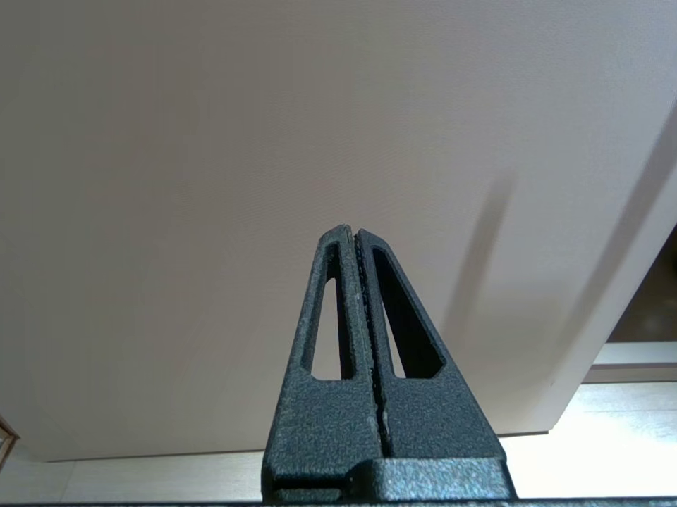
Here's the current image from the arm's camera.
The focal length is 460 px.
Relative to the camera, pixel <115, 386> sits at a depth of 65.9 cm.
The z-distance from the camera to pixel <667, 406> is 90.5 cm.
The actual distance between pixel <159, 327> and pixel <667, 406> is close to 93.6 cm.
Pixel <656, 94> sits 44.9 cm from the camera.
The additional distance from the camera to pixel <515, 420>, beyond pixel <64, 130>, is 39.4 cm.
